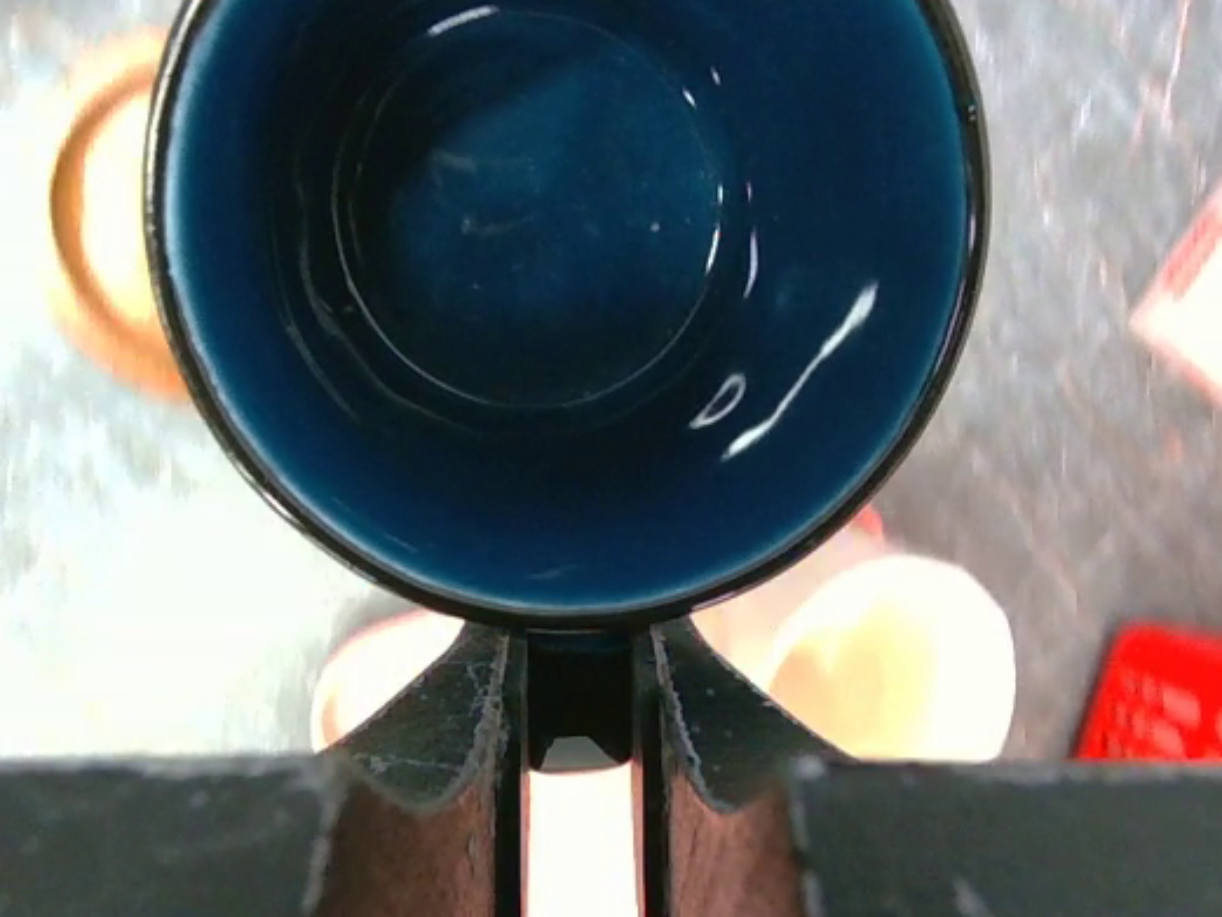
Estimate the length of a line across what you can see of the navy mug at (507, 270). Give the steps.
Physical size ≈ 8.7 cm
Edge pixels: (153, 270), (979, 270)
Size in pixels = 979 − 153 = 826 px
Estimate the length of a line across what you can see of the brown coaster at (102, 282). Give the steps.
Physical size ≈ 9.4 cm
Edge pixels: (100, 51), (120, 376)
Size in pixels = √((120 − 100)² + (376 − 51)²) = 326 px
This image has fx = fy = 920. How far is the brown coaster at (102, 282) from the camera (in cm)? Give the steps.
Distance = focal length × physical size ÷ size in pixels = 920 × 9.4 ÷ 326 = 26.5 cm
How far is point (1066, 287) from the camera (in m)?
0.357
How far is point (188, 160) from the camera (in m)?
0.089
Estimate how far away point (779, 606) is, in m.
0.277
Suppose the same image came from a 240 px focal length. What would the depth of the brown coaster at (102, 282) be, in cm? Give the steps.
Distance = focal length × physical size ÷ size in pixels = 240 × 9.4 ÷ 326 = 6.9 cm
